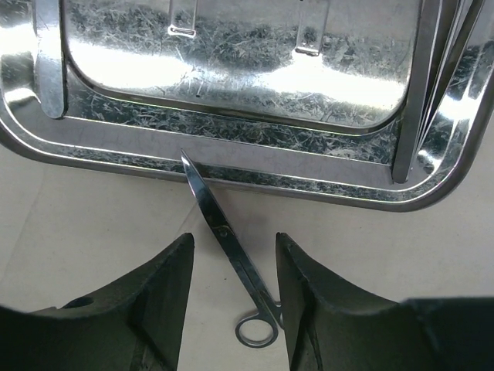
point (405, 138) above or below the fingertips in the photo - above
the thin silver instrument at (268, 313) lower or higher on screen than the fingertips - lower
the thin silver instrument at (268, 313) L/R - right
